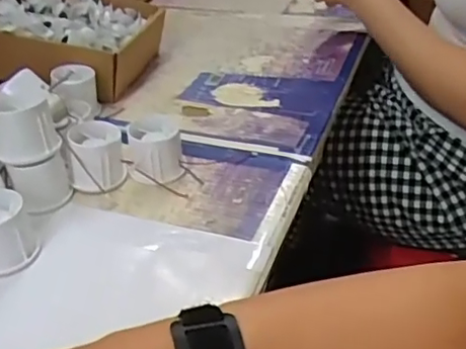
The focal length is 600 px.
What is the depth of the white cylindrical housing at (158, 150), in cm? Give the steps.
Edge pixels: (158, 115), (159, 184)
Real size ~ 6.8 cm
Size in the image = sqrt((159 - 158)**2 + (184 - 115)**2) = 69 px
Distance = focal length * real size / size in the image = 600 * 6.8 / 69 = 59.1 cm
